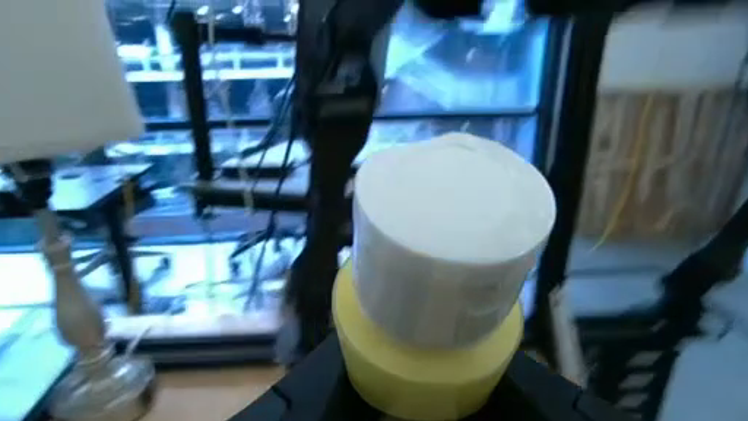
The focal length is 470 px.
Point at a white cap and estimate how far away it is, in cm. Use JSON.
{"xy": [453, 198], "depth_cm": 6.2}
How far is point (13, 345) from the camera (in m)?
2.367
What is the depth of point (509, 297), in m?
0.065
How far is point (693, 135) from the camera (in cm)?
331.6
